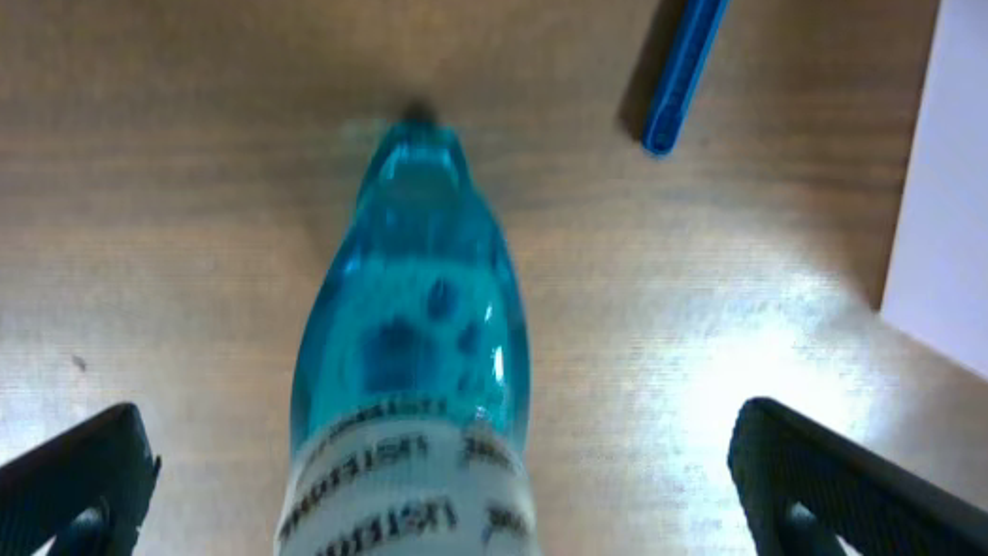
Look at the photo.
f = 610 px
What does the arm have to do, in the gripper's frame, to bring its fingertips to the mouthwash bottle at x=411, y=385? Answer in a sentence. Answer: The move is 4 mm to the left, 15 mm up and 6 mm back.
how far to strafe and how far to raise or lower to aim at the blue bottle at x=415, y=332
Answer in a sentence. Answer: The offset is 4 mm to the left and 20 mm up.
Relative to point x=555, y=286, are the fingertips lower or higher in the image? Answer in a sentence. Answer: In the image, the fingertips appear lower than point x=555, y=286.
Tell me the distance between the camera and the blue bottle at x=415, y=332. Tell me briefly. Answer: Looks like 86 mm.
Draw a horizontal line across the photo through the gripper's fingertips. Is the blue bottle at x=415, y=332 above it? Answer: Yes.
